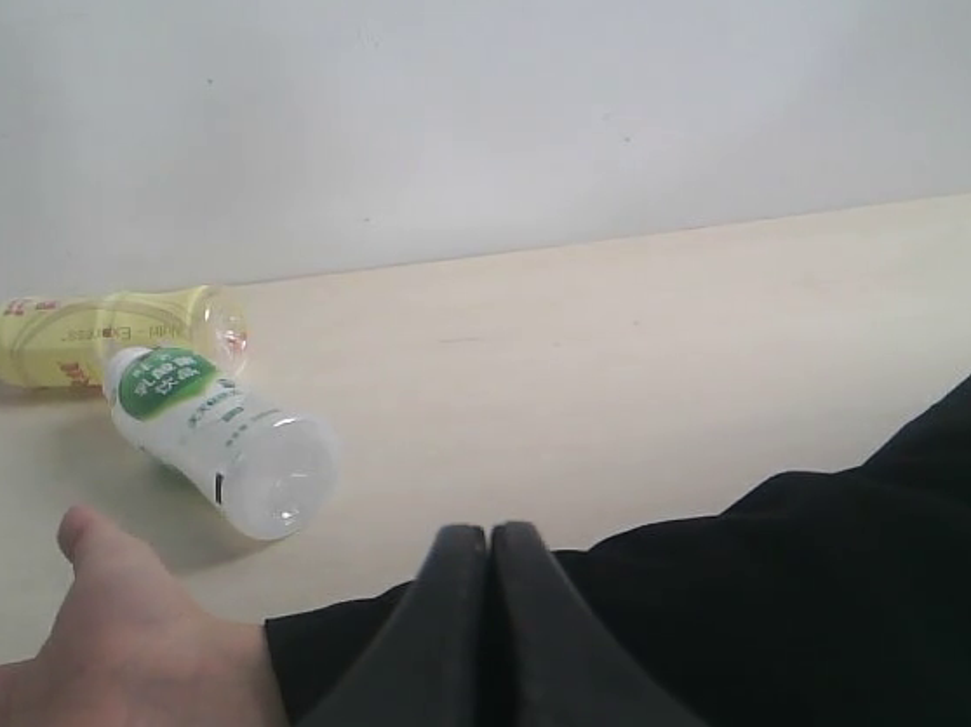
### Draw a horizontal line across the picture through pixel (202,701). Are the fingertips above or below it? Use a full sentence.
The fingertips appear above pixel (202,701) in the picture.

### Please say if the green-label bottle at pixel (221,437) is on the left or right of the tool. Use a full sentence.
With respect to the fingers, the green-label bottle at pixel (221,437) is located on the left.

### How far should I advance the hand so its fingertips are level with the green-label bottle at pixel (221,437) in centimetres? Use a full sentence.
Moving straight along its axis, the tool tip reaches the level of the green-label bottle at pixel (221,437) after 25.3 centimeters.

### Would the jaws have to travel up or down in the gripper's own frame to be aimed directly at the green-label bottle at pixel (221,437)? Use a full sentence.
In the end effector's frame, the vertical direction toward the green-label bottle at pixel (221,437) is down.

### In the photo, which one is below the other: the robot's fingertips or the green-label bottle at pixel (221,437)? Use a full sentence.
In the photo, the robot's fingertips are below the green-label bottle at pixel (221,437).

